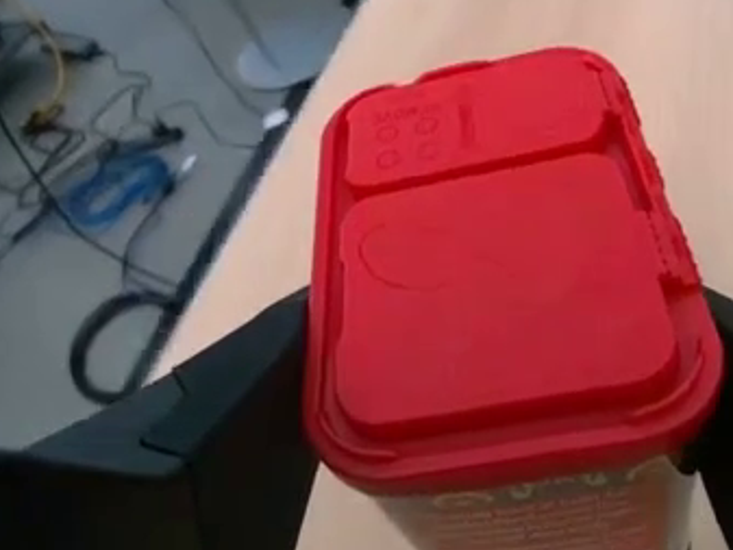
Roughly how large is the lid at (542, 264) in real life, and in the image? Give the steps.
Real size ≈ 4.8 cm
Endpoints: (309, 304), (685, 241)
Size in pixels = √((685 - 309)² + (304 - 241)²) = 381 px
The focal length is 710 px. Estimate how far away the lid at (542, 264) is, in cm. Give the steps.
Distance from the camera = focal length · real size / size in pixels = 710 · 4.8 / 381 = 8.9 cm
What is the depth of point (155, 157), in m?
2.10
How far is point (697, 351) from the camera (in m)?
0.08
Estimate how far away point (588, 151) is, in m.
0.10
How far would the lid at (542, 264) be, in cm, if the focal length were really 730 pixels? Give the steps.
Distance from the camera = focal length · real size / size in pixels = 730 · 4.8 / 381 = 9.2 cm
